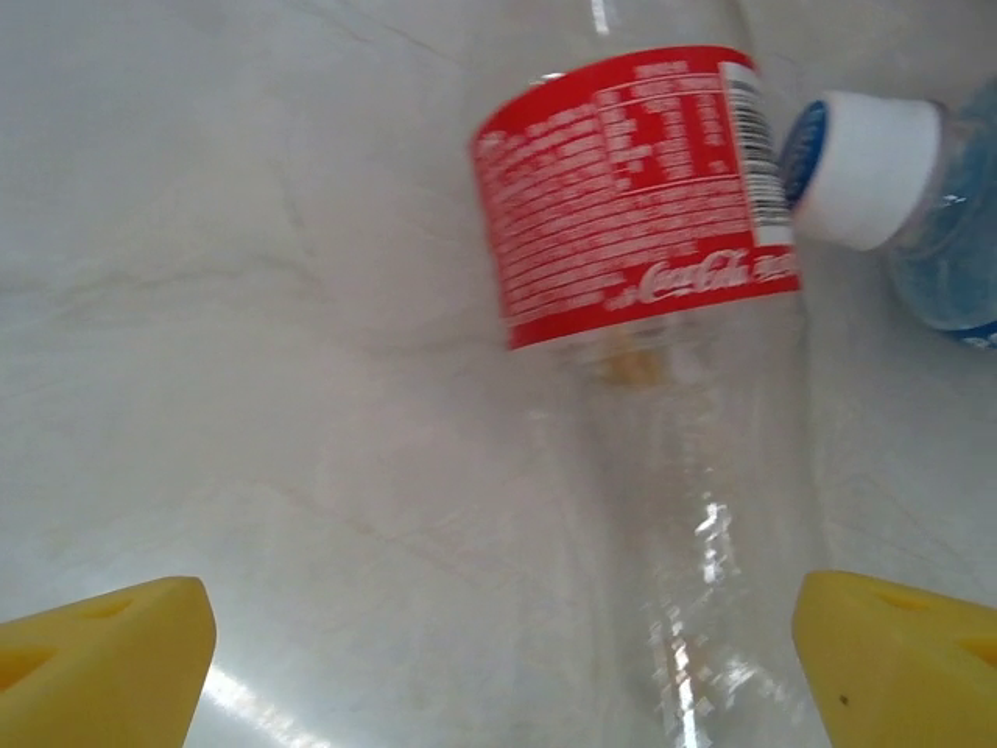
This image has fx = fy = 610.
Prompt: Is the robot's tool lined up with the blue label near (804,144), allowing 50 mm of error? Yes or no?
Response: no

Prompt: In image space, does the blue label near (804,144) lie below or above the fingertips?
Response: above

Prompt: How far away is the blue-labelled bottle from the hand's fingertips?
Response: 111 mm

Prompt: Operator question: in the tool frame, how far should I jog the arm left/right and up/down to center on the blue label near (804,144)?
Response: right: 64 mm, then up: 60 mm

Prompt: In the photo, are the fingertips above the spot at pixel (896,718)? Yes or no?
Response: yes

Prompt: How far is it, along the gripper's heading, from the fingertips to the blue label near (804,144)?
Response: 69 mm

